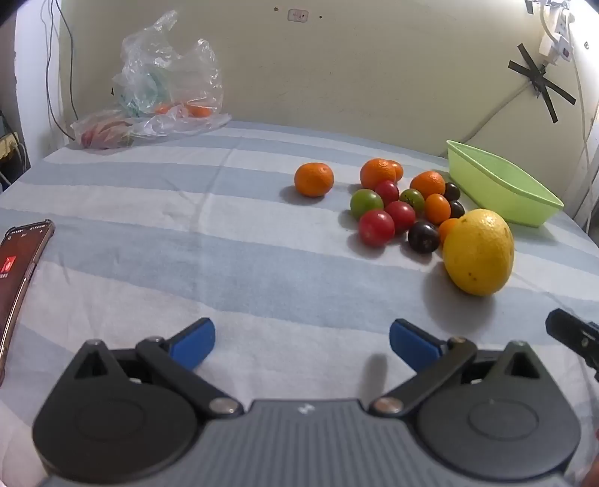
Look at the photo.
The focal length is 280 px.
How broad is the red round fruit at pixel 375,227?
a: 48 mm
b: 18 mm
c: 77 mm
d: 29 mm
d
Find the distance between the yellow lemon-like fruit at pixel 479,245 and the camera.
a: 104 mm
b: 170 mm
b
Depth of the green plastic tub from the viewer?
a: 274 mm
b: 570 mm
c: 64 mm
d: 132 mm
a
